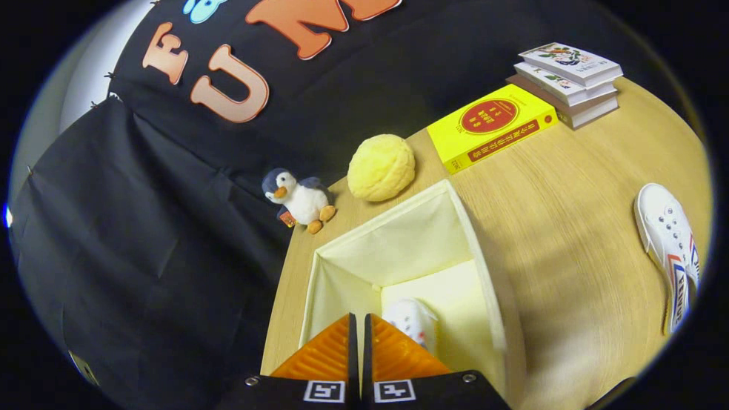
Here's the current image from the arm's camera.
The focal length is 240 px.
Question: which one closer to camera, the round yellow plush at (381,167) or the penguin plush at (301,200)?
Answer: Looks like the round yellow plush.

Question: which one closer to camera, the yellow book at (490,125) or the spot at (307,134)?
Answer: Looks like the yellow book at (490,125).

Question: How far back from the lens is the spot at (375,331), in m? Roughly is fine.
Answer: It's 0.12 m away.

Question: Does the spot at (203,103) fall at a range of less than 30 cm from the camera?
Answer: no

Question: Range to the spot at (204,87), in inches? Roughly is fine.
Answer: Maybe 24 in.

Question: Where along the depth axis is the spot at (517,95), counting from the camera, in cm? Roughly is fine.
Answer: Estimated at 42 cm.

